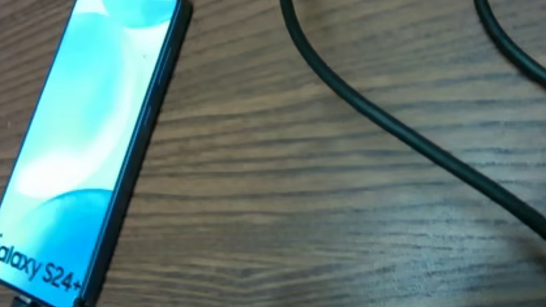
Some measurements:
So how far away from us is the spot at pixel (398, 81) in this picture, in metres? 0.159 metres
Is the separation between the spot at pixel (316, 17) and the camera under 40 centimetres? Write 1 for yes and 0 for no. 1
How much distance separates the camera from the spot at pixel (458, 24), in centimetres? 15.4 centimetres
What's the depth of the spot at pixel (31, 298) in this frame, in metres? 0.202 metres
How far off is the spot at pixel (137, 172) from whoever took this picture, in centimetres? 20.3 centimetres
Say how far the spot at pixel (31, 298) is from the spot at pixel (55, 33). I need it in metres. 0.147 metres
